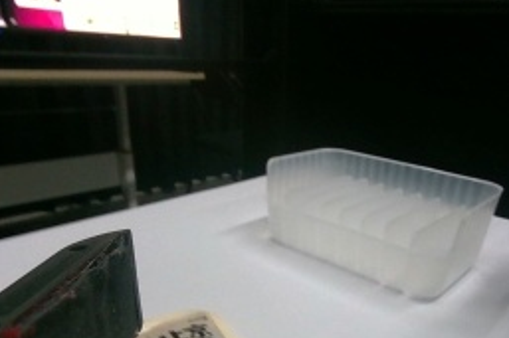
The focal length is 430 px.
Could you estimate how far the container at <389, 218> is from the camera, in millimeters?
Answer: 430
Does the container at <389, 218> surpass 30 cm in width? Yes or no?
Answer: no
